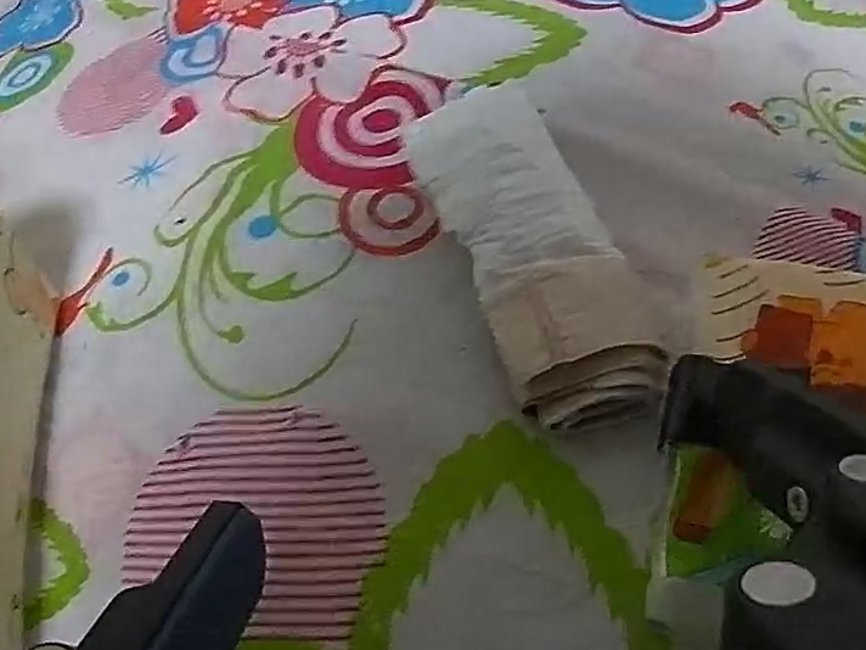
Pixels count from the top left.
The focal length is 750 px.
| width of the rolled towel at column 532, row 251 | 32 millimetres |
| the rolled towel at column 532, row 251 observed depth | 160 millimetres |
